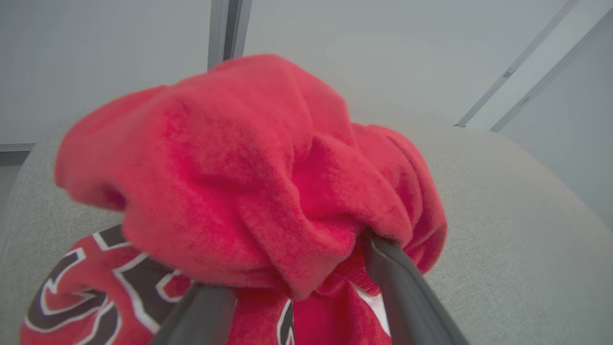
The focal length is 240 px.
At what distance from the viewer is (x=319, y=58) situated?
0.560 meters

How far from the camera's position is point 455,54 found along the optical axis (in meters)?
0.640

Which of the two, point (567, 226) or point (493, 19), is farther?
point (493, 19)

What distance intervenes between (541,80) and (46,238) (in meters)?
1.010

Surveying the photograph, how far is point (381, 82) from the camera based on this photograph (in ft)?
2.154

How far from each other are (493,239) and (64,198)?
385 millimetres

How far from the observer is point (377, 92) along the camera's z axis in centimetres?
67.6

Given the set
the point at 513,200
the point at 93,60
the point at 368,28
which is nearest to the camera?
the point at 513,200

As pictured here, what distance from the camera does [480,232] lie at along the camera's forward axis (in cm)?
25.2

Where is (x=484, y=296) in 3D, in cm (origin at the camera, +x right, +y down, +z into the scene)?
(15.3, 10.6, 19.5)

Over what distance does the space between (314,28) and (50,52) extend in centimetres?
47.8

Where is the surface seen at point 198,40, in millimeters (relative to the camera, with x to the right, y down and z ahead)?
(-208, -258, 457)

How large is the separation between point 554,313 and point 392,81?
598 mm

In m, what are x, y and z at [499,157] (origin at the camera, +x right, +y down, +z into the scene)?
(0.345, -0.025, 0.408)

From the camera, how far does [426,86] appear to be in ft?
2.325

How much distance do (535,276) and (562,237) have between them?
135 mm

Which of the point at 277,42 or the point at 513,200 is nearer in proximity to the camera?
the point at 513,200

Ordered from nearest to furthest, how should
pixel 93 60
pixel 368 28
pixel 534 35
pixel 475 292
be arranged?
pixel 475 292 < pixel 93 60 < pixel 368 28 < pixel 534 35

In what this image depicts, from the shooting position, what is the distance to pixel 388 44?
1.876 ft

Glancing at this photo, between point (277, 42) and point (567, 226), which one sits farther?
point (277, 42)

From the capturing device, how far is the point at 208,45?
1.548 ft

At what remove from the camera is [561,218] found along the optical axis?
33.9cm

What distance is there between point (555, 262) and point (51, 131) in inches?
21.13
